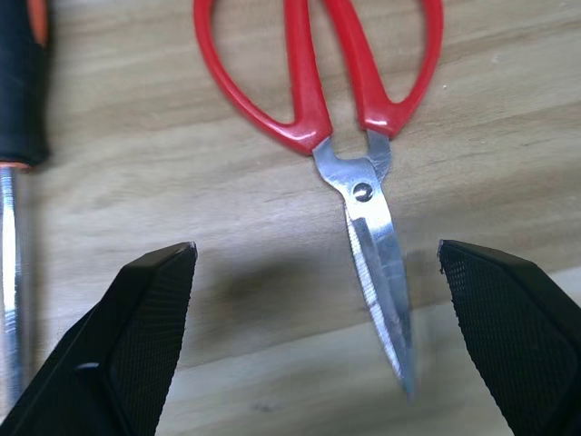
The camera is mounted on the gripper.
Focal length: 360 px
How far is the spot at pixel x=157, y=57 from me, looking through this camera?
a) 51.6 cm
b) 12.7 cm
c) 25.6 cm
b
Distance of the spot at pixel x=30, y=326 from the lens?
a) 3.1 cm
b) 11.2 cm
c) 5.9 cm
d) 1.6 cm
b
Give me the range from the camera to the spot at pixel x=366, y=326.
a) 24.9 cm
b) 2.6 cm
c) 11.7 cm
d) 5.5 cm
c
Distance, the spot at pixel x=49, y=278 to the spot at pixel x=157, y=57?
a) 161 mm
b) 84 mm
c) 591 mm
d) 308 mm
b
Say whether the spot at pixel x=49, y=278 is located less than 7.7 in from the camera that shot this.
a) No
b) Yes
b
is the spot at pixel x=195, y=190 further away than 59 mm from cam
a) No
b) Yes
b
